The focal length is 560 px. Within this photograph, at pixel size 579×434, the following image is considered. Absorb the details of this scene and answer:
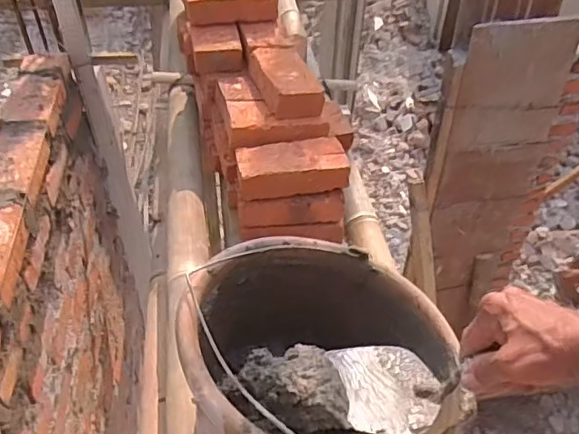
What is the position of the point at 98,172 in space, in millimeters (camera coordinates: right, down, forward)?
(-402, -94, 1177)

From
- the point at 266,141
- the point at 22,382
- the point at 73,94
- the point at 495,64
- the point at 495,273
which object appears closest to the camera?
the point at 22,382

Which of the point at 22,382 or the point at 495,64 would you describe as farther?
the point at 495,64

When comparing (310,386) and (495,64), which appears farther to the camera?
(495,64)

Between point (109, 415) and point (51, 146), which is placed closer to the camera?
point (51, 146)

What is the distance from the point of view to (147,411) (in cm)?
69.4

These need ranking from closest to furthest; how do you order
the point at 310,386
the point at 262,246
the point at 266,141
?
the point at 310,386, the point at 262,246, the point at 266,141

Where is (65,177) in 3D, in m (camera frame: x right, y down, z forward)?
(-0.383, -0.067, 0.959)

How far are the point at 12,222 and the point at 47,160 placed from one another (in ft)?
0.553

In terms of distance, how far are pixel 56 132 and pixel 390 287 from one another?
624mm

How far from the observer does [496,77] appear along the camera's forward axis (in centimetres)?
135.7

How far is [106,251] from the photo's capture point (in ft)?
3.911

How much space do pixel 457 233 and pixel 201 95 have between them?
103.7 centimetres

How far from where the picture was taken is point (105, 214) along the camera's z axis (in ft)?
3.984

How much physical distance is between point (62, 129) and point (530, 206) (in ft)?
4.433

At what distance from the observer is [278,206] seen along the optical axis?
2.576 feet

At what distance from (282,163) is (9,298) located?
38.2cm

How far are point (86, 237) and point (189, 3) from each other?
1.519ft

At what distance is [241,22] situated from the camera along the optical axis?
0.942m

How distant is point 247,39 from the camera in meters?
0.919

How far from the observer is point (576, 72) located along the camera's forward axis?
1.403 m

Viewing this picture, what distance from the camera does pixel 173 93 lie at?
1.064 m

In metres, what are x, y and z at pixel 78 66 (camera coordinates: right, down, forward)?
(-0.396, -0.283, 1.054)
